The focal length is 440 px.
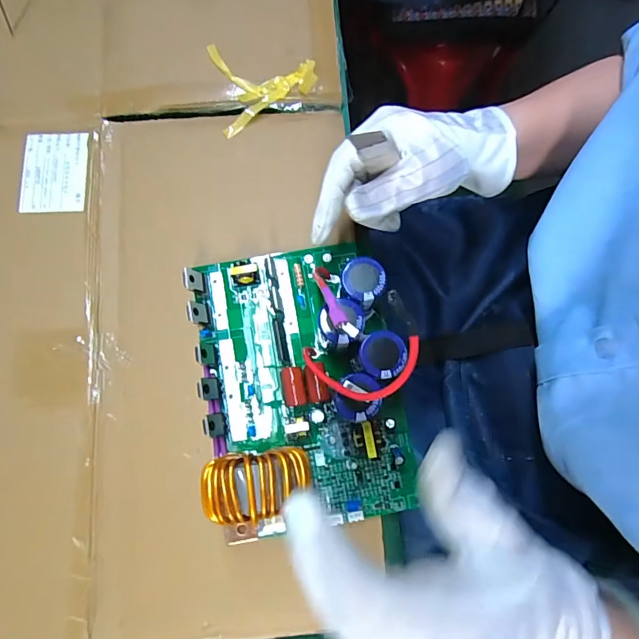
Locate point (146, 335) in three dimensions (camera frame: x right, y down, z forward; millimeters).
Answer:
(-130, 12, 330)

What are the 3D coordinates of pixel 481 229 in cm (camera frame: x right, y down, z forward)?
(16.7, -9.3, 45.3)

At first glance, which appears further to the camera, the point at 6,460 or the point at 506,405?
the point at 506,405

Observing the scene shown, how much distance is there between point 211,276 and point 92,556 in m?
0.210

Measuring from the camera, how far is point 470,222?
453 mm

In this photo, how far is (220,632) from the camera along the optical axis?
0.295 meters

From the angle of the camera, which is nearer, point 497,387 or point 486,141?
point 486,141

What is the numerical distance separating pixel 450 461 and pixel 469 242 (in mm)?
313

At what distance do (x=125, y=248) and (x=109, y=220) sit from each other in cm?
2.8

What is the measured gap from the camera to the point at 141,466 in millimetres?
313

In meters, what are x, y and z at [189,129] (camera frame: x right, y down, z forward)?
(-0.108, -0.159, 0.367)

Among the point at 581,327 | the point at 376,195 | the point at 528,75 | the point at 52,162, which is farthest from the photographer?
the point at 528,75

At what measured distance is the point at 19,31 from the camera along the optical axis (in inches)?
14.86

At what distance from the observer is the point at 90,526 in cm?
30.4

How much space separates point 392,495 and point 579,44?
1.635 m

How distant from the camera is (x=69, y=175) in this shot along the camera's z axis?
1.158ft

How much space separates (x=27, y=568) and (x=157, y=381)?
0.488 ft

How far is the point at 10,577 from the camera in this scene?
30.0cm

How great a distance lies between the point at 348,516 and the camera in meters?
0.298

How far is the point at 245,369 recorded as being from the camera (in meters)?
0.320

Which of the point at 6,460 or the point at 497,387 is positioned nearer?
the point at 6,460

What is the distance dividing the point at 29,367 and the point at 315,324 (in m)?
0.212

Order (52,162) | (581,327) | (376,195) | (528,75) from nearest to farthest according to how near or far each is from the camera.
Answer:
1. (376,195)
2. (581,327)
3. (52,162)
4. (528,75)
